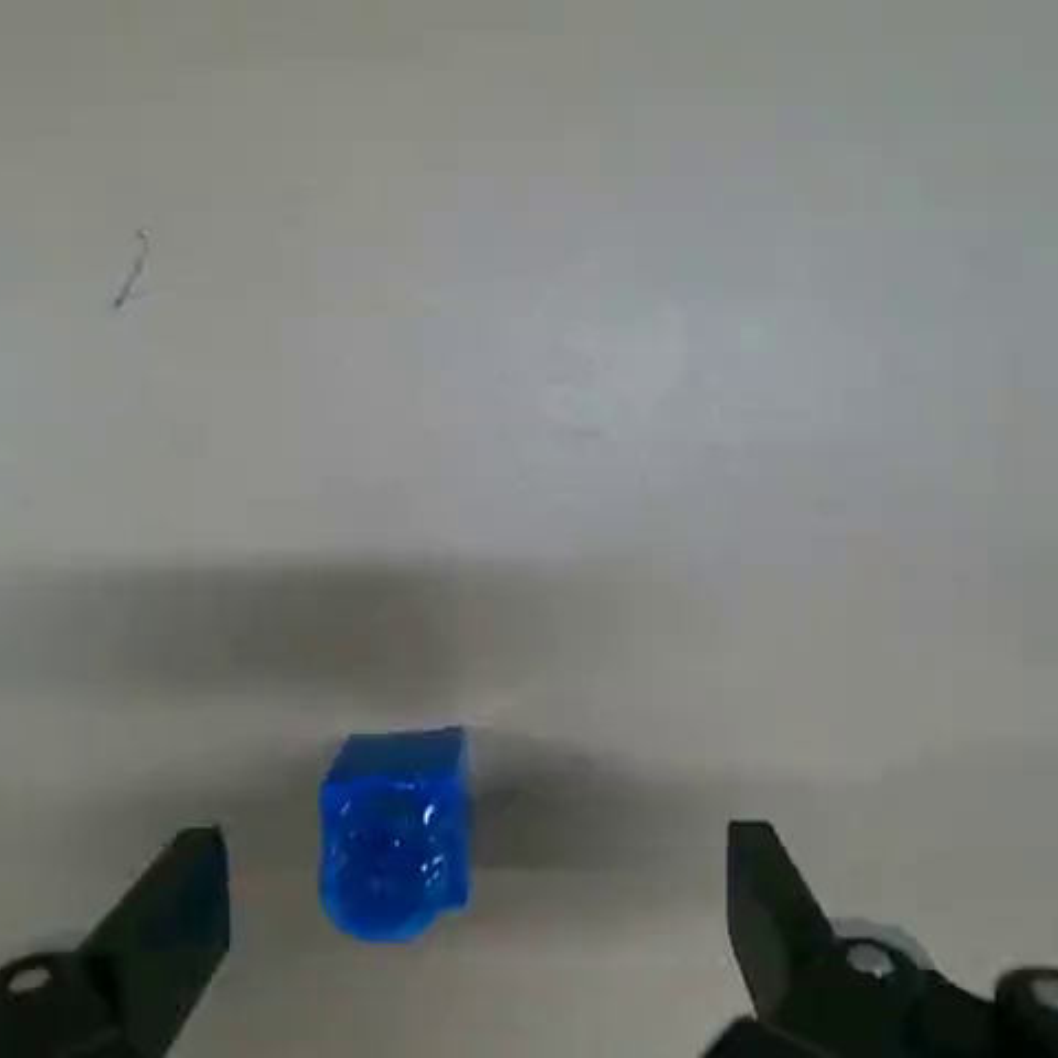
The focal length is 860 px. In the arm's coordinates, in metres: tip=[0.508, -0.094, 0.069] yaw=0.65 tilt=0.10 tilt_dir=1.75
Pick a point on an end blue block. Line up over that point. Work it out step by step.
End blue block: at (393, 799)
Spot straight below the gripper: (488, 742)
Gap right in the picture: about -0.019 m
Gap up in the picture: about 0.002 m
Picture right, in the arm's axes = (cos(yaw), sin(yaw)) = (cos(0.65), sin(0.65)) = (0.796, 0.605)
Picture up, in the arm's axes = (-sin(yaw), cos(yaw)) = (-0.605, 0.796)
Move = gap right * picture right + gap up * picture up = -0.019 * (0.796, 0.605) + 0.002 * (-0.605, 0.796) = (-0.016, -0.010) m
Goal = tip + move = (0.508, -0.094) + (-0.016, -0.010) = (0.492, -0.104) m
Distance to move = sqrt((-0.016)^2 + (-0.010)^2) = 0.019 m
Already lined up (within 0.02 m)? 0.019 < 0.02, so yes
